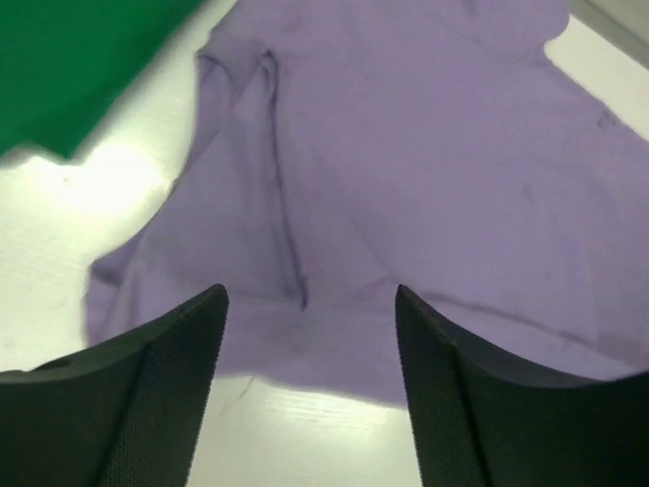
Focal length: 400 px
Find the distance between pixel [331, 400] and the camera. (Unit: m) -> Depth: 0.342 metres.
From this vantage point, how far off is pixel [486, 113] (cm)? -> Its depth is about 34.4 centimetres.
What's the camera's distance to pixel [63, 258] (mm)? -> 262 millimetres.
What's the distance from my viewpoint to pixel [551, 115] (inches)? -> Maybe 14.4 inches.
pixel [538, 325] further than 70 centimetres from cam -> no
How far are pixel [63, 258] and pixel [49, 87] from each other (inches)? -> Around 4.3 inches, point to point.
